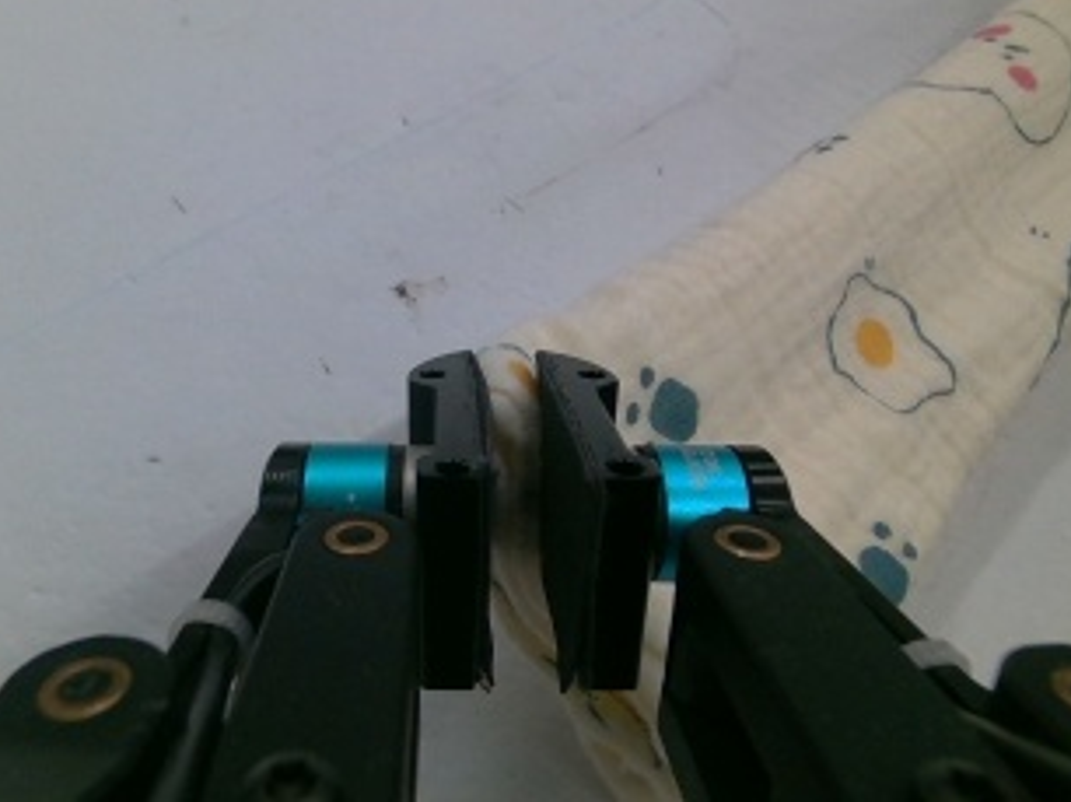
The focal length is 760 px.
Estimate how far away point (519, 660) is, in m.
0.124
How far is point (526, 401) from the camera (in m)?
0.115
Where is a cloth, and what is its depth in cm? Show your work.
Pixel: (841, 334)
Endpoints: (756, 197), (953, 495)
Span in the image = √((953 − 756)² + (495 − 197)²) = 357 px
Physical span ≈ 7.6 cm
Depth = focal length × physical span ÷ span in the image = 760 × 7.6 ÷ 357 = 16.2 cm
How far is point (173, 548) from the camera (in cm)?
13.7
